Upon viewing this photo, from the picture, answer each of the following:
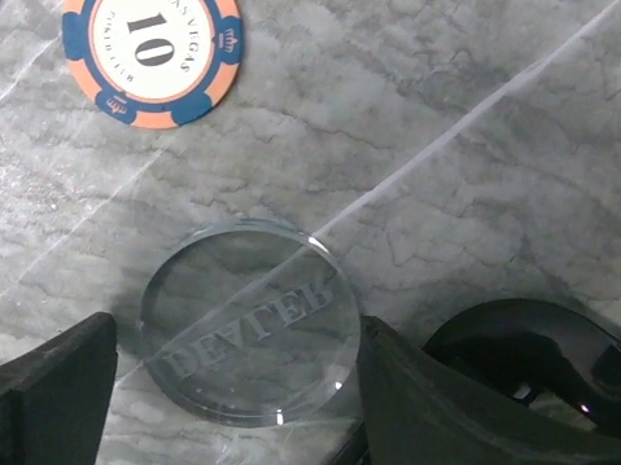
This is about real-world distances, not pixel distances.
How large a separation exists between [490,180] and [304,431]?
87 mm

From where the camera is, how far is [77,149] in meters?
0.132

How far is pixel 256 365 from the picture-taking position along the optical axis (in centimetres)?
15.3

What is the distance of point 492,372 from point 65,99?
0.395ft

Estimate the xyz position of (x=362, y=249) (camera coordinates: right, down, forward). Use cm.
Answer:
(1.3, 0.4, 14.6)

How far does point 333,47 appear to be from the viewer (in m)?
0.130

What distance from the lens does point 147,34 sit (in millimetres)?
124

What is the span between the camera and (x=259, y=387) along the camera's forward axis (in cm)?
15.6

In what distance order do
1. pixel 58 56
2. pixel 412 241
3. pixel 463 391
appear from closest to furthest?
pixel 463 391
pixel 58 56
pixel 412 241

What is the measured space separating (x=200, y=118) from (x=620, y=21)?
0.097 meters

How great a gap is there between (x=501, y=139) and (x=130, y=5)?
3.58 inches

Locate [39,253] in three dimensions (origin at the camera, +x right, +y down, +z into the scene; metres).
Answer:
(-0.070, 0.005, 0.140)

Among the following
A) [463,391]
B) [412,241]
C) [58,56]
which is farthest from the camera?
[412,241]

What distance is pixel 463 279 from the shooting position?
151 millimetres

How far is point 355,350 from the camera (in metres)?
0.154

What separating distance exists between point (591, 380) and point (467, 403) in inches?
2.30

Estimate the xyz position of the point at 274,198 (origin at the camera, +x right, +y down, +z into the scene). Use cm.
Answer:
(-0.9, -0.8, 14.0)

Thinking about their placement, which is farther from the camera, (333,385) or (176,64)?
(333,385)

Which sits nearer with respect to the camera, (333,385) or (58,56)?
(58,56)

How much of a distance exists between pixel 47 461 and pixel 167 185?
0.225ft

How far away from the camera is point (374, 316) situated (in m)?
0.151

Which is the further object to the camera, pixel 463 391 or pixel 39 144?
pixel 39 144

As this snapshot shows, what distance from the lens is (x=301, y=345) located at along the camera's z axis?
0.152m
